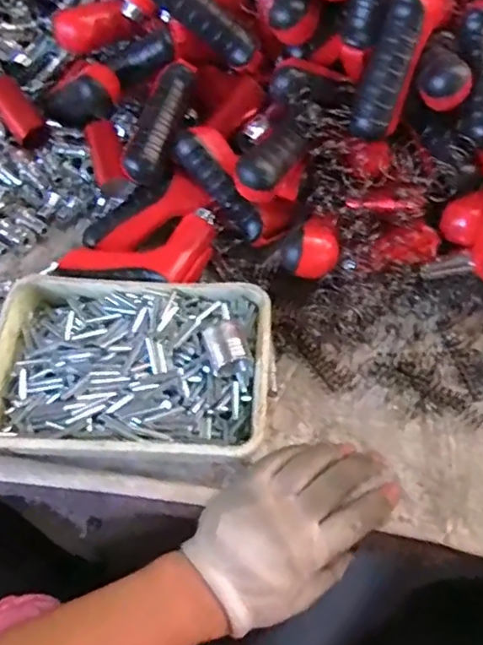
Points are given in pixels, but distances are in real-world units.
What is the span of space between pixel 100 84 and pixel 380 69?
0.235 metres

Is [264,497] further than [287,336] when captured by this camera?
No

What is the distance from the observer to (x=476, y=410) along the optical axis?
1.417ft

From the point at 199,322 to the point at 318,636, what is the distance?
26.49 inches

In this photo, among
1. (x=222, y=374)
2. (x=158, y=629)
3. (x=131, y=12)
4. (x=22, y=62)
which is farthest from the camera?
(x=22, y=62)

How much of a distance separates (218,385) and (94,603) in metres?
0.161

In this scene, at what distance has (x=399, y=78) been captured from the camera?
0.438 meters

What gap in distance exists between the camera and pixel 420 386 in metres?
0.441

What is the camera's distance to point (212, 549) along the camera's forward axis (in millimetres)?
365

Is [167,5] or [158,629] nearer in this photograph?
[158,629]

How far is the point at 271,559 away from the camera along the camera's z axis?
0.349 metres

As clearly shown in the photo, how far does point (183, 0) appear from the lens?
46.4 centimetres

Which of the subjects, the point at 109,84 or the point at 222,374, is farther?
the point at 109,84

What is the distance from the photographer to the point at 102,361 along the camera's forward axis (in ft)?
1.361

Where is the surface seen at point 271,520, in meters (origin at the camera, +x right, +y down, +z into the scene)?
(0.019, 0.124, 0.360)

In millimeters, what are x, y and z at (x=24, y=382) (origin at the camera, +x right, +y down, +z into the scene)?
(-158, 43, 420)

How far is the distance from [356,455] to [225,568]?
0.380 feet

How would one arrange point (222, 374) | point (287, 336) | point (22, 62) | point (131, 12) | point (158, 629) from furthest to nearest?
point (22, 62) > point (131, 12) > point (287, 336) > point (222, 374) > point (158, 629)

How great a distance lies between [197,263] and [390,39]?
227mm

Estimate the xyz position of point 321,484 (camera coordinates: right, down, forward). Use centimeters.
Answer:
(5.2, 10.5, 37.1)

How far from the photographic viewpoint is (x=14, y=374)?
41.8 cm

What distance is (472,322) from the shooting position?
473 millimetres
